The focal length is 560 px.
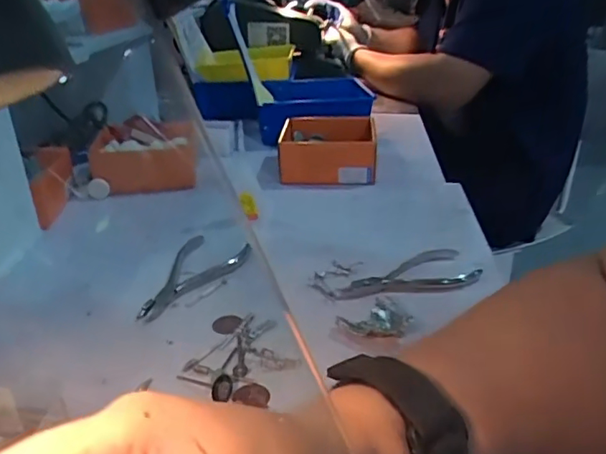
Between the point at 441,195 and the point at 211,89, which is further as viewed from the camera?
the point at 211,89

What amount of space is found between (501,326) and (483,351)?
30 millimetres

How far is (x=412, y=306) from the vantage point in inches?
17.95

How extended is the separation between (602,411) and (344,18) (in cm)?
120.8

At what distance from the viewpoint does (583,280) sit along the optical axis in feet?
1.006

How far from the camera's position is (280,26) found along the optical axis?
1.146 meters

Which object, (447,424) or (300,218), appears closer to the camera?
(447,424)

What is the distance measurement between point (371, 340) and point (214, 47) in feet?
2.894

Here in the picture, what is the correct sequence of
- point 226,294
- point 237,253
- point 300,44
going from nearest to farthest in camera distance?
point 226,294, point 237,253, point 300,44

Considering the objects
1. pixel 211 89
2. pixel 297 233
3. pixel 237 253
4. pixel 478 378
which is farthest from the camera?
pixel 211 89

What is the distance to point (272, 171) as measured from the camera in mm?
738

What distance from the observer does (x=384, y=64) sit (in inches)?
43.60

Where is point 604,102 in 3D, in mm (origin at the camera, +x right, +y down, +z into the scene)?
(677, -281, 1245)

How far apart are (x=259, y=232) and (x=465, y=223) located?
8.27 inches

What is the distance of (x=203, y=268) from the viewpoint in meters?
0.483

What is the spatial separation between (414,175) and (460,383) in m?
0.484

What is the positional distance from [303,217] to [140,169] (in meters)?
0.202

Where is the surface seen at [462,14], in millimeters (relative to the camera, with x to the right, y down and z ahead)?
(289, -384, 1003)

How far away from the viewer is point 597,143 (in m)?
1.301

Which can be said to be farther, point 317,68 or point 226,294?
point 317,68

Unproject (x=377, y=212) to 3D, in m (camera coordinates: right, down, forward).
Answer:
(0.082, -0.016, 0.608)

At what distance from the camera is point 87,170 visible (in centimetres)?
64.7

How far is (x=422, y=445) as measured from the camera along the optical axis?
0.201 m
